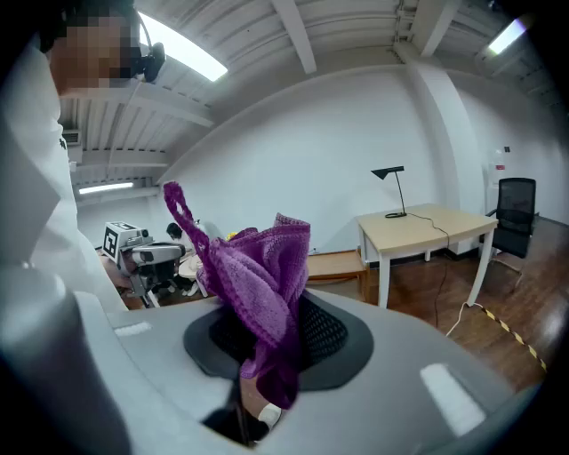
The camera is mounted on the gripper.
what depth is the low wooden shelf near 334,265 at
About 74.0 cm
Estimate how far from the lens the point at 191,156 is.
About 222.6 cm
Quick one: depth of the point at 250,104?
About 149.9 cm
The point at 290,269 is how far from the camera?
About 9.2 cm
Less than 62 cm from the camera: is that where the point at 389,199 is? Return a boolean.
False
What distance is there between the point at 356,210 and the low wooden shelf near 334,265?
About 96.5 cm
